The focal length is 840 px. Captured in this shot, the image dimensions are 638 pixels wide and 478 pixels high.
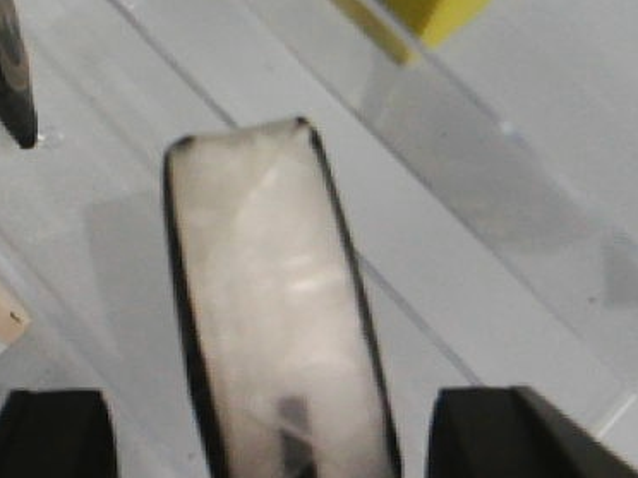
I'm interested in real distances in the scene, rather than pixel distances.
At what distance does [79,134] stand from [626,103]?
0.19 meters

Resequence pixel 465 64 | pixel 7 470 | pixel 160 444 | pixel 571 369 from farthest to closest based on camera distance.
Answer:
pixel 465 64 > pixel 571 369 > pixel 160 444 > pixel 7 470

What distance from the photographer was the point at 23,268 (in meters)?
0.26

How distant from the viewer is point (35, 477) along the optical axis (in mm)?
92

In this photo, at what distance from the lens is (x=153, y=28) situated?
0.28 metres

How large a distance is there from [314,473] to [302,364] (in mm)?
14

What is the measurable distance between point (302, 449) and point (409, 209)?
7.03 inches

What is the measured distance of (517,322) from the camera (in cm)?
27.5

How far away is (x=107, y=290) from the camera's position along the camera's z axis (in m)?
0.26

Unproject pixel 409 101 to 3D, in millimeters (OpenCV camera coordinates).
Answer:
(17, -25, 158)

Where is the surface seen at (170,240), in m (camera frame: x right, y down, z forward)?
(-0.021, 0.000, 0.116)

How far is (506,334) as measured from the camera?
27.4 centimetres

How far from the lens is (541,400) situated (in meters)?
0.11

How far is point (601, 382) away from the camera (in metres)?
0.27

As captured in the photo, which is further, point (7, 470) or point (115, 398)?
point (115, 398)

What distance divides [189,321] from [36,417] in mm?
23

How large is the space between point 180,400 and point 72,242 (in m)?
0.06

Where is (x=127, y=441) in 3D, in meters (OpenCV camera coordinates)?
(-0.057, 0.060, 0.249)

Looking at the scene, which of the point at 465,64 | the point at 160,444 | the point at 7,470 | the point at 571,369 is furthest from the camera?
the point at 465,64

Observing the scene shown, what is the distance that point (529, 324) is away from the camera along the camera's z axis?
27.6cm

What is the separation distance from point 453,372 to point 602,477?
0.18 metres

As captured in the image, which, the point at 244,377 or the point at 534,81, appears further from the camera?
the point at 534,81
